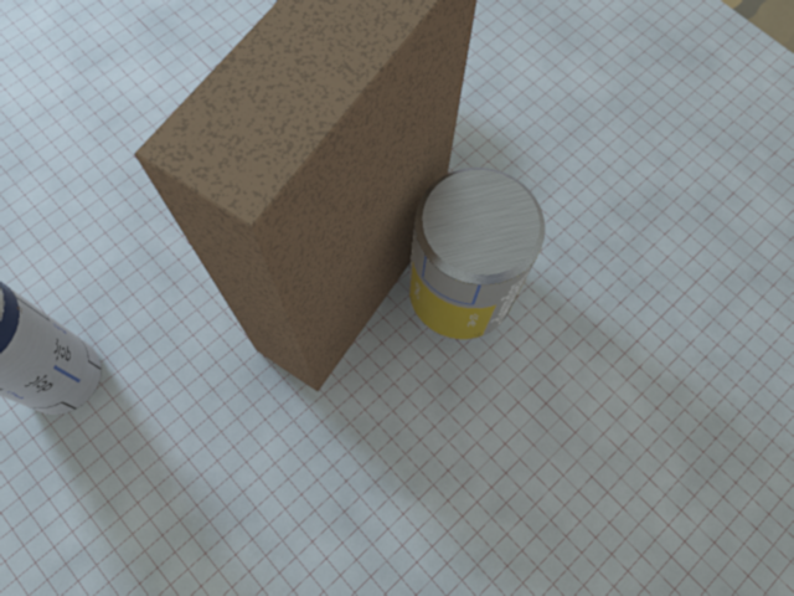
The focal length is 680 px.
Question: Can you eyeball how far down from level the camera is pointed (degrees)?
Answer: 69 degrees

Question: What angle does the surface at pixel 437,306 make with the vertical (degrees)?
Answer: 0 degrees

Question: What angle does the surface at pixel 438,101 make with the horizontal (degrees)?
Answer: 90 degrees

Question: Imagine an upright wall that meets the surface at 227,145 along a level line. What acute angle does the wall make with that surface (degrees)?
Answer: 90 degrees

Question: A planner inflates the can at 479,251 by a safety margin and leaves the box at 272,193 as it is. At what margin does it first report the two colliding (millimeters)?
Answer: 5 mm

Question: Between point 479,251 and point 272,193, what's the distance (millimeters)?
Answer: 168 mm

